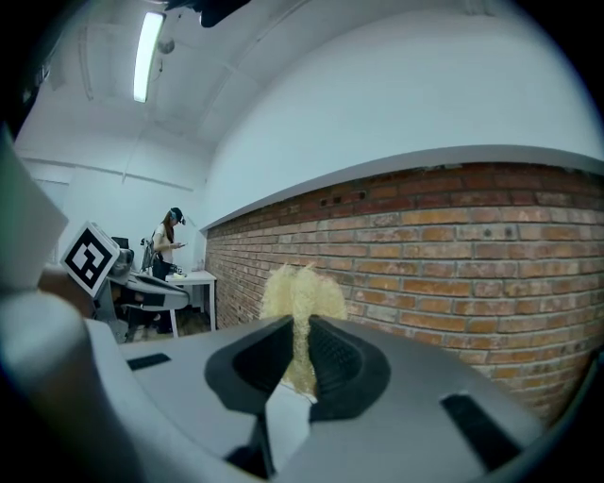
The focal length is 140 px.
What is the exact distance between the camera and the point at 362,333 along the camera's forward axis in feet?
0.242

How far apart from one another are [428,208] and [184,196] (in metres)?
2.999

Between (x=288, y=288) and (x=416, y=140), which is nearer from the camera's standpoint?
(x=288, y=288)

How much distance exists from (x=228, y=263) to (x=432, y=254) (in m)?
1.547

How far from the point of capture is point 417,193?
41.2 cm

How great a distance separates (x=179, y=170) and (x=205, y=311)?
2453mm

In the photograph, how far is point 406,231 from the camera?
17.08 inches

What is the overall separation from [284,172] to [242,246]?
785 millimetres

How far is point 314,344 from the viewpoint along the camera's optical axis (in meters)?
0.096

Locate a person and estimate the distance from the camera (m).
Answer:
(170, 248), 1.377 m

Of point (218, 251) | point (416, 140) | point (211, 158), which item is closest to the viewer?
point (416, 140)

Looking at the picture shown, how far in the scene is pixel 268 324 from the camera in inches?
3.47

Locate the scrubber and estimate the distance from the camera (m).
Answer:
[303, 300], 0.110 m

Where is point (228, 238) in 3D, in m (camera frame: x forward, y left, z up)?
(1.433, 0.790, 0.067)

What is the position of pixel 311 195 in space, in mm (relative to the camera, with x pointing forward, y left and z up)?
(730, -49, 257)

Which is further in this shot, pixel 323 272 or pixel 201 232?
pixel 201 232

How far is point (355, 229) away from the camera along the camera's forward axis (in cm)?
56.1

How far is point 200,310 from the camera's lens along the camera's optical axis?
2.007 meters

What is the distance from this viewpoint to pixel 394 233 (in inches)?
18.15
